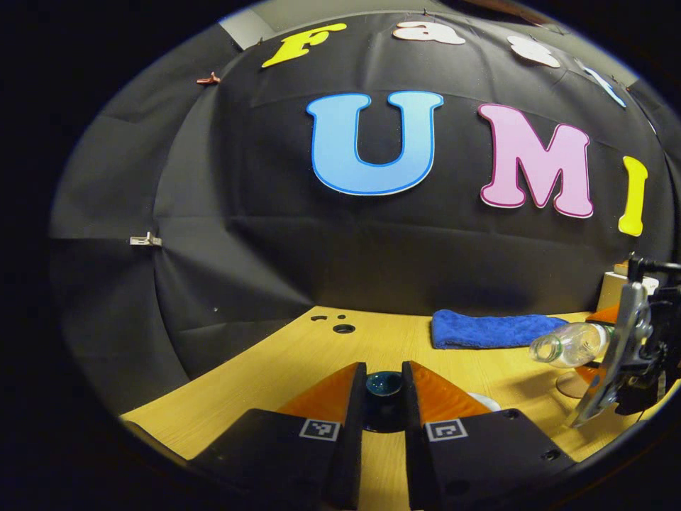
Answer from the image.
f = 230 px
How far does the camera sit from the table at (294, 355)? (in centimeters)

38.3

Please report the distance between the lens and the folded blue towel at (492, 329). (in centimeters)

39.9

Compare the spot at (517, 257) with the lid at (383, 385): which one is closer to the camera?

lid at (383, 385)

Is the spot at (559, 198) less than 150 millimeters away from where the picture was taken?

No

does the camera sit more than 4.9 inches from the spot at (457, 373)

Yes

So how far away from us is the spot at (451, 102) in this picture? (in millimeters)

366

